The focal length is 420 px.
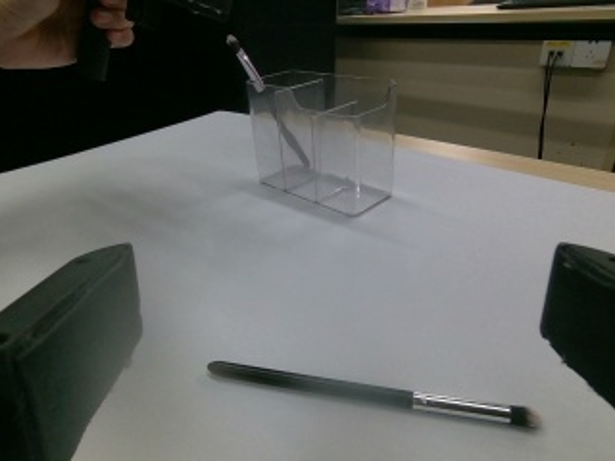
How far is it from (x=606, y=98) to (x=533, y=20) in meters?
0.316

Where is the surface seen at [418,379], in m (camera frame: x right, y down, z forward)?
(0.054, 0.072, 0.203)

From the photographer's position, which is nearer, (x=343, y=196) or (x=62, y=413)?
(x=62, y=413)

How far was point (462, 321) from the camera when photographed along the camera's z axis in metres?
0.235

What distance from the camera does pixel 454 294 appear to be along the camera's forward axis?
256 mm

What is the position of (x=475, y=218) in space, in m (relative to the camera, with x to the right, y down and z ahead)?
(0.134, -0.010, 0.334)

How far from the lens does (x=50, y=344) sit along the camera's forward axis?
0.057m

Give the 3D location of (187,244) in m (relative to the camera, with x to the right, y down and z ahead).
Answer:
(-0.095, 0.011, 0.329)

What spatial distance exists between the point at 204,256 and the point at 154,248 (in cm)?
4.6

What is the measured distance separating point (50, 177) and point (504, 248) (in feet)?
1.590

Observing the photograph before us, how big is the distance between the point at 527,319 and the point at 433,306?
5.0 centimetres

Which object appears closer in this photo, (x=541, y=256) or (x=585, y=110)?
(x=541, y=256)

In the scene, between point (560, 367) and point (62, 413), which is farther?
point (560, 367)

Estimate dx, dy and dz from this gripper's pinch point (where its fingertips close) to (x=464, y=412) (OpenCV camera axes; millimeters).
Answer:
(61, 73, 70)

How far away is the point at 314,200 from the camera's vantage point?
1.229ft

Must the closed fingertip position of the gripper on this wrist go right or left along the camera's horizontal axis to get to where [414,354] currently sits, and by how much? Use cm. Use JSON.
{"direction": "right", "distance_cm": 4.8}

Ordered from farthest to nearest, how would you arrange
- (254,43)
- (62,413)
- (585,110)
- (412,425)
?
(585,110) → (254,43) → (412,425) → (62,413)

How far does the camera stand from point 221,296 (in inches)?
10.57

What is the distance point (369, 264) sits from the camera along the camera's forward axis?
11.42 inches

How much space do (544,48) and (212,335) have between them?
1.406 metres

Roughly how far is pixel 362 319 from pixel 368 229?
105 millimetres

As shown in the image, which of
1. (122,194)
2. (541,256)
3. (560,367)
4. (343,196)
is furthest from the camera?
(122,194)

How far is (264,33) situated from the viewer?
1128 millimetres

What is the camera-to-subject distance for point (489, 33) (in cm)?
134.0

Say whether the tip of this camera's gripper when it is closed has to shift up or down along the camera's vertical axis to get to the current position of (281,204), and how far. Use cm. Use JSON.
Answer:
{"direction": "up", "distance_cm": 3.0}

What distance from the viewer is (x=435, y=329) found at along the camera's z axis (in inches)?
9.10

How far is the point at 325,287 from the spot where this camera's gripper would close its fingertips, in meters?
0.161
